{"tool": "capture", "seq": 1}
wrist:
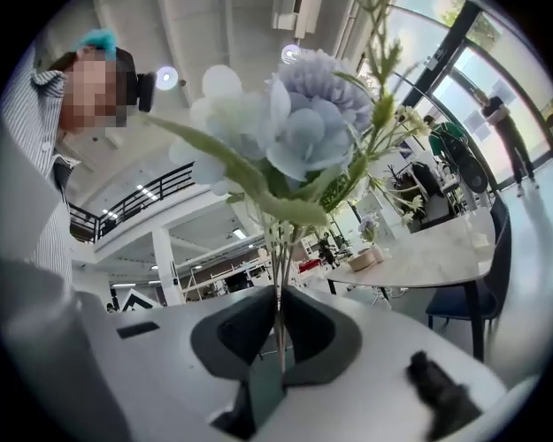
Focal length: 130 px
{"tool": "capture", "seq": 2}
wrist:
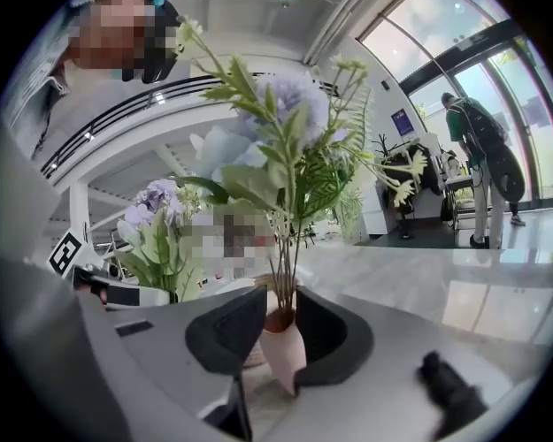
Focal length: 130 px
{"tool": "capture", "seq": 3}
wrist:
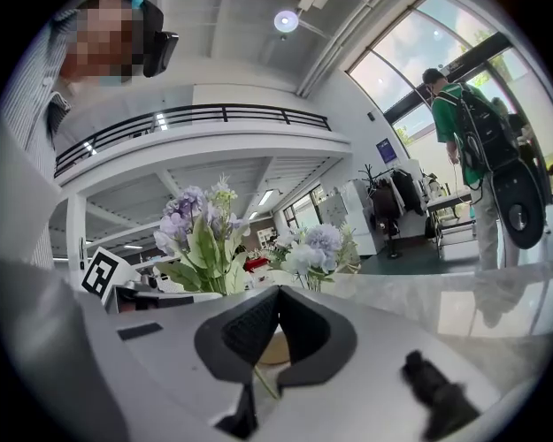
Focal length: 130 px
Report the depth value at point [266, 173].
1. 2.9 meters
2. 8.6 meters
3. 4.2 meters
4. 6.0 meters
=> 1
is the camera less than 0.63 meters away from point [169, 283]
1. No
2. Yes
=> 1
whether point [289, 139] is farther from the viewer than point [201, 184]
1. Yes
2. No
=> 2
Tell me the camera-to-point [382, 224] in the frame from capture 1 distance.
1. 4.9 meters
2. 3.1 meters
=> 2
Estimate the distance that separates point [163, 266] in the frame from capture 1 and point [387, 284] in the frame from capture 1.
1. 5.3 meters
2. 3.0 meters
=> 2
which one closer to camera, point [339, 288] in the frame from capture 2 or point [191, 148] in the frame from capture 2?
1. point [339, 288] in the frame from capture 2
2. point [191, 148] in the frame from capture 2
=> 1
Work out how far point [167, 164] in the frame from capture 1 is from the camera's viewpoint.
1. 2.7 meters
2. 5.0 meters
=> 1
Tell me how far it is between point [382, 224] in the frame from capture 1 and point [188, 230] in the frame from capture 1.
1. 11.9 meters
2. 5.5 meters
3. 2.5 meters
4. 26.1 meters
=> 2
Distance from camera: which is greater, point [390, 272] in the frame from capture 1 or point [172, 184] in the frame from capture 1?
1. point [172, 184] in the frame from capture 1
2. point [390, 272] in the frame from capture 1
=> 1
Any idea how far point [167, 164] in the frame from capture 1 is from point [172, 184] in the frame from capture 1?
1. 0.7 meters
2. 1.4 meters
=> 1
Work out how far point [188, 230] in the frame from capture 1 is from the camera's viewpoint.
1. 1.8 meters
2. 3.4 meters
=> 2
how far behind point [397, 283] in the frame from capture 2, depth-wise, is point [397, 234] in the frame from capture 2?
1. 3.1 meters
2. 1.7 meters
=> 2
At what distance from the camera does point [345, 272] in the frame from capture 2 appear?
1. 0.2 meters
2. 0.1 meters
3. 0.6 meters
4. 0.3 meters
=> 4
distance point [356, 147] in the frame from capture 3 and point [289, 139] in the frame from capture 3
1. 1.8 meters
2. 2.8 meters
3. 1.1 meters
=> 1
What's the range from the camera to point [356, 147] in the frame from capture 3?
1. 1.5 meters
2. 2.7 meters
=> 2
